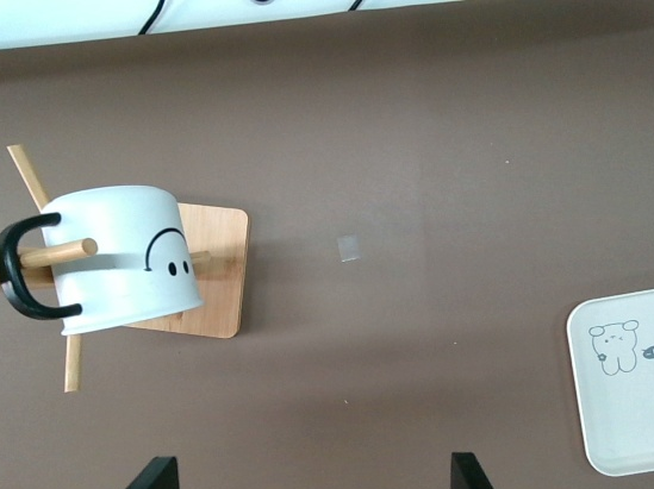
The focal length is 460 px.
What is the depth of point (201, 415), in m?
0.58
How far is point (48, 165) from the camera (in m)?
0.58
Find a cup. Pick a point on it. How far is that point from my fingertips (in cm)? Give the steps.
Where the fingertips would meet: pixel (317, 465), depth ~ 16.4 cm
Cup: pixel (137, 279), depth ~ 29.3 cm
Ahead = object depth - fingertip depth = 29.3 - 16.4 = 12.9 cm
Right of the fingertips ~ -12.3 cm
Down from the fingertips ~ -7.0 cm
Total distance = sqrt(ahead**2 + right**2 + down**2) = sqrt(12.9**2 + (-12.3)**2 + (-7.0)**2) = 19.1 cm
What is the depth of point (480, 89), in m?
0.55
